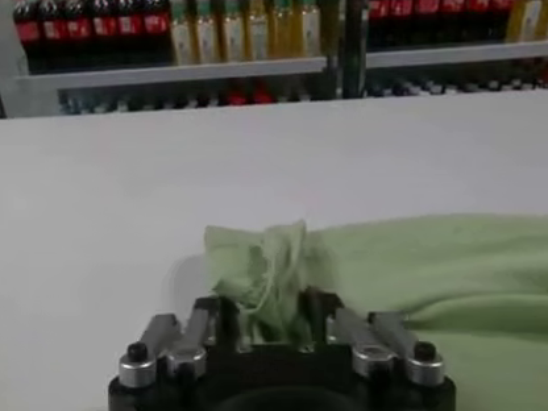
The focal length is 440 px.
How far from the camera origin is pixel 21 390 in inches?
7.80

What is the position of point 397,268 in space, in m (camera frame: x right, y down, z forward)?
(0.077, 0.039, 0.281)

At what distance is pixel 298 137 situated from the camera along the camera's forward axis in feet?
1.575

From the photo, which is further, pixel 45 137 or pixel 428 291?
pixel 45 137

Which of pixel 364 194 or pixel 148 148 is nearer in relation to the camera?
pixel 364 194

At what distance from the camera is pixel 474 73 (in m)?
1.535

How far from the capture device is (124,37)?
1181 millimetres

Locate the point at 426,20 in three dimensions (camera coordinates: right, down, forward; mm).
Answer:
(428, -523, 1255)

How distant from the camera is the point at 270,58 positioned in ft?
4.116

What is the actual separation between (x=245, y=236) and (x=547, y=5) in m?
1.363

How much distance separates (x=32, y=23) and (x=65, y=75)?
0.531 feet

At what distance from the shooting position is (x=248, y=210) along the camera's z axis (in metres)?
0.345

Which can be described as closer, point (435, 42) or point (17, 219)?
point (17, 219)

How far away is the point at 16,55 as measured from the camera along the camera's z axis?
119.5 cm

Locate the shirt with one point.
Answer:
(260,274)

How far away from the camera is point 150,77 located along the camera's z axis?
121.0cm

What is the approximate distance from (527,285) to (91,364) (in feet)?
0.828

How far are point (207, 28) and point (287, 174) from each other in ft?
3.080
